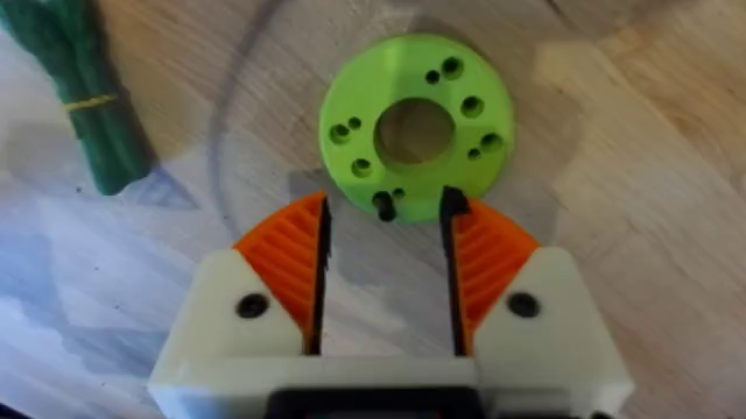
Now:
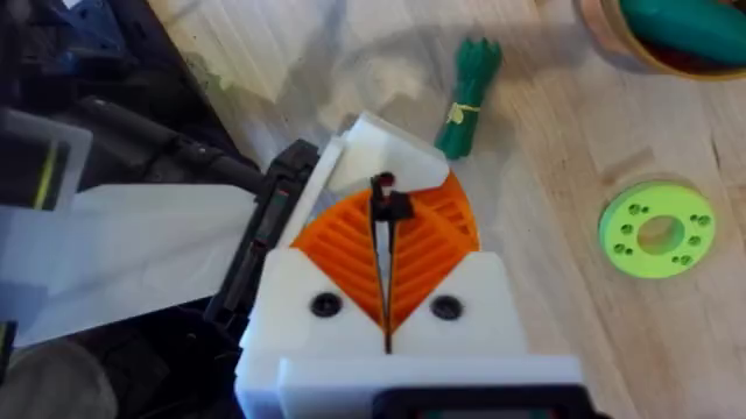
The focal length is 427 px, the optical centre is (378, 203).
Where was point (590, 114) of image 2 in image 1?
[291, 23]
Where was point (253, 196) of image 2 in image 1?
out of view
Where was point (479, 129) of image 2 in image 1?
[152, 126]
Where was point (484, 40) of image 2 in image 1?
out of view
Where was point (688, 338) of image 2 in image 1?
[658, 299]
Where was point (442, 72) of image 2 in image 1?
[40, 65]
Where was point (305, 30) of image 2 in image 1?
out of view
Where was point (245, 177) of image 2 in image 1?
out of view
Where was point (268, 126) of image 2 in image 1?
out of view
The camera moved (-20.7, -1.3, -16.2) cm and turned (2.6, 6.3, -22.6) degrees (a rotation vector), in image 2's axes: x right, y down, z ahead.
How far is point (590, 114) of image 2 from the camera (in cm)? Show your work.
Match in image 1: (291, 23)
Lens distortion: small
With the camera's turn undone = (291, 23) rotated by (-2.6, -6.3, 22.6) degrees = (317, 13)
Shift in x = 317 - 590 = -273 px
Pixels from centre = 317 - 378 = -61 px
Depth = (focal length · move right - pixels from centre · move ahead) / shift = (427 · (-20.7) - (-61) · (-16.2)) / (-273) = (-8838.9 - 988.2) / (-273) = -9827.1 / (-273) = 36.0 cm
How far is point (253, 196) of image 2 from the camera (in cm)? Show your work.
Match in image 1: out of view, so can't triangulate
Depth ≈ 21.6 cm
